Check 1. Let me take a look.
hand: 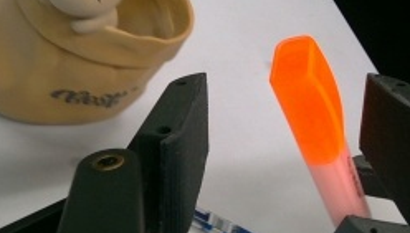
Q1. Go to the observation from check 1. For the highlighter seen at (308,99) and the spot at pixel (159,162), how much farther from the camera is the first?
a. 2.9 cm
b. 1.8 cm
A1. a. 2.9 cm

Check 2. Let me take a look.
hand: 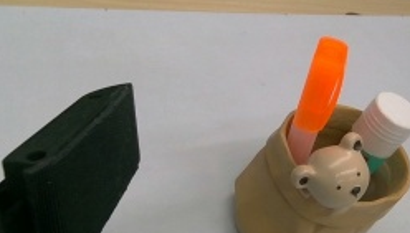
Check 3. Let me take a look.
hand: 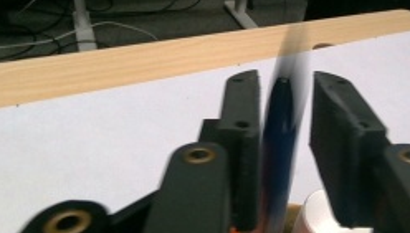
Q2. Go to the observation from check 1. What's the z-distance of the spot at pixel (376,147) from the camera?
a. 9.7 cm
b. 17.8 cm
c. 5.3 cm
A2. a. 9.7 cm

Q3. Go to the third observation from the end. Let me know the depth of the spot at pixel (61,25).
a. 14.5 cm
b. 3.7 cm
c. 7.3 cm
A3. a. 14.5 cm

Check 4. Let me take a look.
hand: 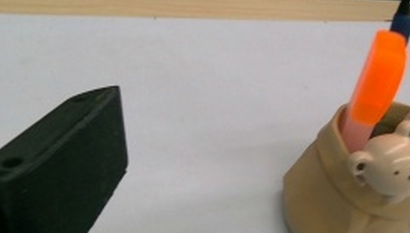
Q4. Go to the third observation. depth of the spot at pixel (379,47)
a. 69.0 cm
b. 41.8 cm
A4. b. 41.8 cm

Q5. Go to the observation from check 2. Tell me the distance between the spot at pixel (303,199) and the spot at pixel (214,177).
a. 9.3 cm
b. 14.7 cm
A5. a. 9.3 cm

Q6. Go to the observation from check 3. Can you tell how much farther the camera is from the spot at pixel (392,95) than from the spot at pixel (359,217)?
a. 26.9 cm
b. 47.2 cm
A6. a. 26.9 cm

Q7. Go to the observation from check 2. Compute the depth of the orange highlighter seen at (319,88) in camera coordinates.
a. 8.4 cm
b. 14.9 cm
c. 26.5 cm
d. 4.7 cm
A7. b. 14.9 cm

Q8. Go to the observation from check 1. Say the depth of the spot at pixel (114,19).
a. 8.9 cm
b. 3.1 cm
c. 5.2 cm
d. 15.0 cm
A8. d. 15.0 cm

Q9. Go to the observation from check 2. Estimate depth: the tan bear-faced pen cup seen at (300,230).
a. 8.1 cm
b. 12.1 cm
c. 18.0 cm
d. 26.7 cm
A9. c. 18.0 cm

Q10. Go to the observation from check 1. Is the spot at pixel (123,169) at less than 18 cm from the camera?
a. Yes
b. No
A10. a. Yes

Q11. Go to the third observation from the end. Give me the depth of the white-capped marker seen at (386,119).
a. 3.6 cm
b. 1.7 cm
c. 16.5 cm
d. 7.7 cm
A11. c. 16.5 cm

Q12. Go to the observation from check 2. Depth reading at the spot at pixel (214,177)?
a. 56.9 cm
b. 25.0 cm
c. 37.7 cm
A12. b. 25.0 cm

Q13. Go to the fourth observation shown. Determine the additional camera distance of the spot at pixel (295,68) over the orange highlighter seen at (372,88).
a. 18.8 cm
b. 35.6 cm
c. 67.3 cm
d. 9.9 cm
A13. a. 18.8 cm

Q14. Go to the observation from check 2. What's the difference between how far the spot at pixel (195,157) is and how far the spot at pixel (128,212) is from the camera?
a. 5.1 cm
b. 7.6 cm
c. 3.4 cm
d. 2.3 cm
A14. c. 3.4 cm

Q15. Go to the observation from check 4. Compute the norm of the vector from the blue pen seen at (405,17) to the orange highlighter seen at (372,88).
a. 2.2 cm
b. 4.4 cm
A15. b. 4.4 cm

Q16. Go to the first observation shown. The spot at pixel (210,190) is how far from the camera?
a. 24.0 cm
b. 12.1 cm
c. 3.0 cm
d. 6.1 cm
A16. a. 24.0 cm

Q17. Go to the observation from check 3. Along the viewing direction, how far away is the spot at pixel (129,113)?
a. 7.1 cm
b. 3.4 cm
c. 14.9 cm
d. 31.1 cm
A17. d. 31.1 cm

